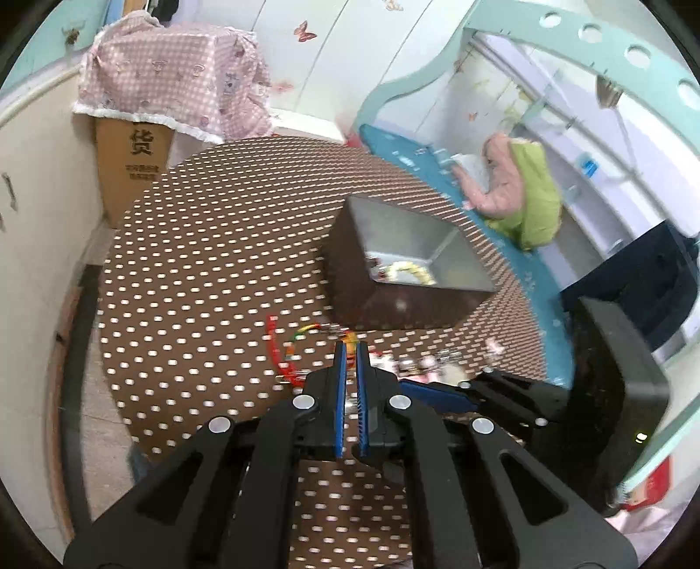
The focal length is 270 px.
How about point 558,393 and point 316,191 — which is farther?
point 316,191

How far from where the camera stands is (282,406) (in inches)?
2.95

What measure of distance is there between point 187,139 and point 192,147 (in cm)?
3.6

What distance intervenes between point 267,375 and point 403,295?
11.2 centimetres

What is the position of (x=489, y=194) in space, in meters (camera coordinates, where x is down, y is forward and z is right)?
(-0.467, 1.250, 0.750)

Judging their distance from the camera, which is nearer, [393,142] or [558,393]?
[558,393]

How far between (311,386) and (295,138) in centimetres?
42.7

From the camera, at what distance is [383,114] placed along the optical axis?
4.653 ft

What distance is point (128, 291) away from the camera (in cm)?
15.6

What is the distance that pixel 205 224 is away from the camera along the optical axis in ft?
0.743

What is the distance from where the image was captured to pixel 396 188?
0.428 m

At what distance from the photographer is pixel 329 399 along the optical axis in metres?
0.083

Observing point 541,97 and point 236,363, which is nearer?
point 236,363

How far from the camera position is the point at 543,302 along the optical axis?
1095 millimetres

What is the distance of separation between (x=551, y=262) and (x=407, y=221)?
171.0 centimetres

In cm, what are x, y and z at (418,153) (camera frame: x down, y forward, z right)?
(-79.7, 149.5, 42.1)

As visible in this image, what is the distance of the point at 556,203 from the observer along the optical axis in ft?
3.726

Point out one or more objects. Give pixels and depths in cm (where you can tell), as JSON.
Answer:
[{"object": "cords", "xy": [274, 351]}, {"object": "round brown dotted table", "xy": [210, 263], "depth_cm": 20.5}, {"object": "yellow bracelet", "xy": [413, 270]}]
